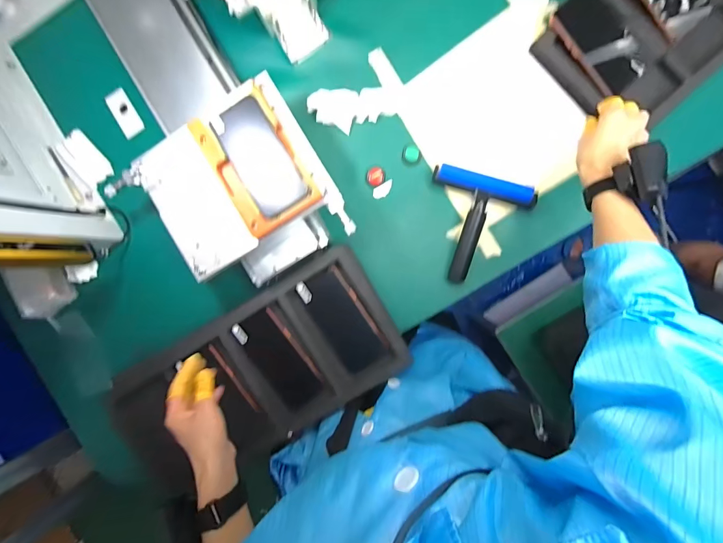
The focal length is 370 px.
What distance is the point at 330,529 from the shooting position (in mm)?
251

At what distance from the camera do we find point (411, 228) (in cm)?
62.6

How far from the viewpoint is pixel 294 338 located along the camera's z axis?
59.6 cm

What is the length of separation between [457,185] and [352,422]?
1.283 feet

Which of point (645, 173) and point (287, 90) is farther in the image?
point (287, 90)

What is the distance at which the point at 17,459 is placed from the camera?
0.643m

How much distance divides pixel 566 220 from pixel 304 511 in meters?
0.560

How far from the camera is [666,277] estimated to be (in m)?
0.339

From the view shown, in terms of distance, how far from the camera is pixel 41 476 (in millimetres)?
1023

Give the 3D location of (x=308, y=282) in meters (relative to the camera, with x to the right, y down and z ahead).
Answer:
(-0.084, 0.017, 0.588)

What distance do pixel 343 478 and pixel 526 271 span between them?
3.621 ft

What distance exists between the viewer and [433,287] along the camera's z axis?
2.027 ft

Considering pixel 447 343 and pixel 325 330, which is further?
pixel 447 343

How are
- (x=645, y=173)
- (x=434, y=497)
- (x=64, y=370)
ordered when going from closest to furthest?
(x=434, y=497) → (x=645, y=173) → (x=64, y=370)

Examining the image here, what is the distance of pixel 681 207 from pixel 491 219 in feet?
3.312

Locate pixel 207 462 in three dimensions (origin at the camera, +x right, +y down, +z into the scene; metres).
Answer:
(-0.171, 0.212, 0.412)

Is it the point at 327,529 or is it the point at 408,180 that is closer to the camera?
the point at 327,529

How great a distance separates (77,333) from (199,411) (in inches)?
15.32

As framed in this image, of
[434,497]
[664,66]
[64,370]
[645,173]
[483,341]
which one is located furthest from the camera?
[483,341]

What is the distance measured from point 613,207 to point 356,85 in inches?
17.44

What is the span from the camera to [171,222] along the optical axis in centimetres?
53.2

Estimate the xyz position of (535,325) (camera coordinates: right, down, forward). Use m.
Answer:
(0.382, 0.117, 0.809)

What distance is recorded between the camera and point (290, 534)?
0.847ft
